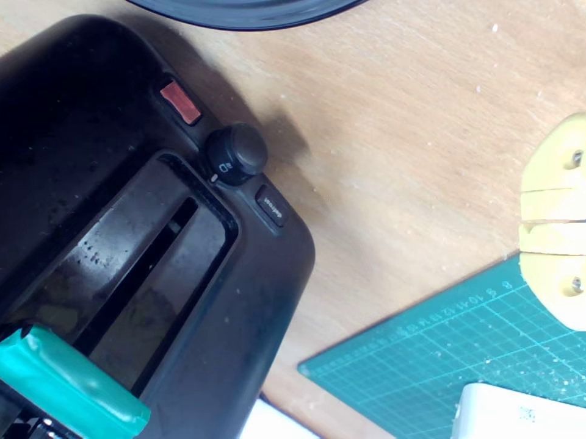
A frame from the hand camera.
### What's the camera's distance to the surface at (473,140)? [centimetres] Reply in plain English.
Looking through the camera, the surface at (473,140) is about 29.9 centimetres away.

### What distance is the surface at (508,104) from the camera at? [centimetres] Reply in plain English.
The surface at (508,104) appears at a camera distance of 27.7 centimetres.

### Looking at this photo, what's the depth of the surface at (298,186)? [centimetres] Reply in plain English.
The range from the camera to the surface at (298,186) is 38.1 centimetres.

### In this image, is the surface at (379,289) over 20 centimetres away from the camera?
yep

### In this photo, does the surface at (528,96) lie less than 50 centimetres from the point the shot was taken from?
yep

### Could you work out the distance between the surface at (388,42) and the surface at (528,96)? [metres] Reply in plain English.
The estimated distance from the surface at (528,96) to the surface at (388,42) is 0.085 metres.

